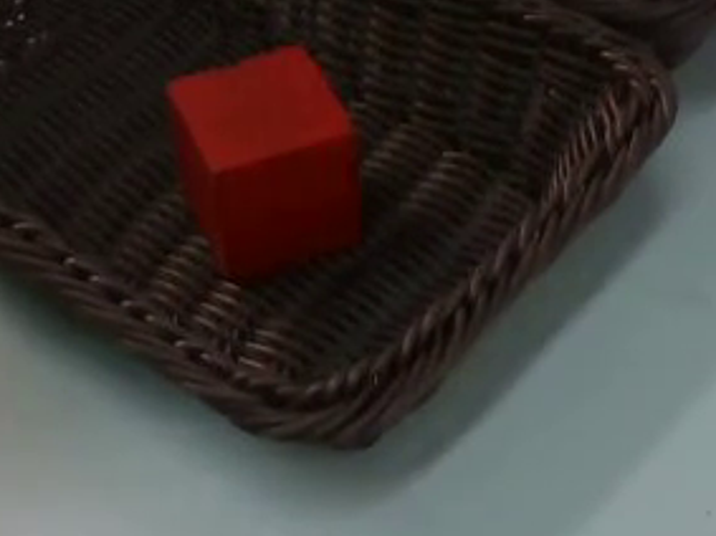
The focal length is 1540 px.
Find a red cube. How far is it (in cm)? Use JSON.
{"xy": [261, 122], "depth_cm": 48.5}
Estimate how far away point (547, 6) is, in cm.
51.6
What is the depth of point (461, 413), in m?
0.483
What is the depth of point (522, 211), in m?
0.523
